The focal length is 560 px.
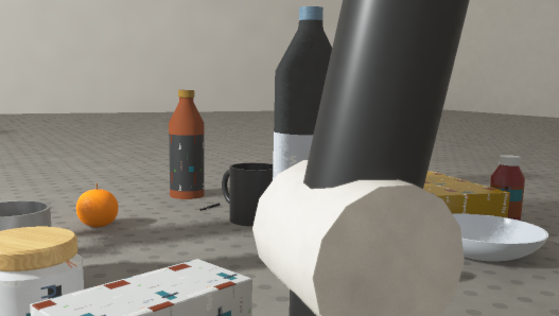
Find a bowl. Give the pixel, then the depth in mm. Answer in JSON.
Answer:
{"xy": [499, 233], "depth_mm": 787}

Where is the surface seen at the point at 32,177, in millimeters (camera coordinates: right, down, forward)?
(-549, 44, 1231)

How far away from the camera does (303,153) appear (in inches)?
27.44

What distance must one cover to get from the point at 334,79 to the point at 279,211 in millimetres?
81

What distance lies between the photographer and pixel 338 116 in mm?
303

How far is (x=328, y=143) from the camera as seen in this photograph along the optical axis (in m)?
0.31

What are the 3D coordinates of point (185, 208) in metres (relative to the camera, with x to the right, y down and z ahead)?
(-0.164, 0.088, 0.966)

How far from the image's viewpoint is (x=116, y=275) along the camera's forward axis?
2.054ft

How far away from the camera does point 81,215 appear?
808 millimetres

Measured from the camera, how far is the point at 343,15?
315 mm

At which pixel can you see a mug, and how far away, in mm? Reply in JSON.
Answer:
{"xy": [245, 190], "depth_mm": 849}

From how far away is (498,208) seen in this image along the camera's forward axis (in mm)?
849

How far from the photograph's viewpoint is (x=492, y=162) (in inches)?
64.18
